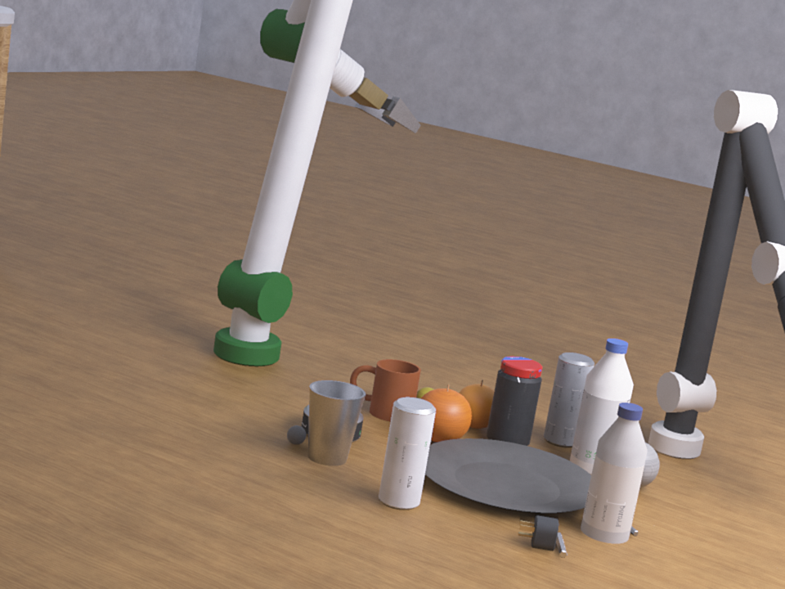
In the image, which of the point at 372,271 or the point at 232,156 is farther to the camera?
the point at 232,156

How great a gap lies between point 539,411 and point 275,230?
1.658 feet

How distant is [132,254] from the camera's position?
2.807 metres

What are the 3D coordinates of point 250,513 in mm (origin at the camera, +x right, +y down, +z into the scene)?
(-170, 262, 1686)

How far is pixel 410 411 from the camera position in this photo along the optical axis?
1732 millimetres

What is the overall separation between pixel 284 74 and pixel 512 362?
3.958m

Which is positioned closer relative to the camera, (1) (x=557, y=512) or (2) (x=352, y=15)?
(1) (x=557, y=512)

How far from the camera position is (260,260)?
2213 mm

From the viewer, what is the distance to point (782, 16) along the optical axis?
15.719 feet

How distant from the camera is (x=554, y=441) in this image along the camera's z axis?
2.084 meters

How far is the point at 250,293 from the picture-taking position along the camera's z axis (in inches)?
86.67

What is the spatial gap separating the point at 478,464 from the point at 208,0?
4350 millimetres

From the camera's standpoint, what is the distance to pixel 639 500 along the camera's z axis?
192.7cm

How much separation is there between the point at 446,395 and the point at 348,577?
48.9cm

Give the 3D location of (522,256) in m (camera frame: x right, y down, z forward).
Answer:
(0.312, -0.091, 3.366)

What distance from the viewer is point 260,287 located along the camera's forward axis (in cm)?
219.4

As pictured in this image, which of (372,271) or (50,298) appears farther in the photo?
(372,271)

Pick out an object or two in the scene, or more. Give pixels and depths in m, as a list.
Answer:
- plug (541, 532): 1.700 m
- cup (333, 420): 1.849 m
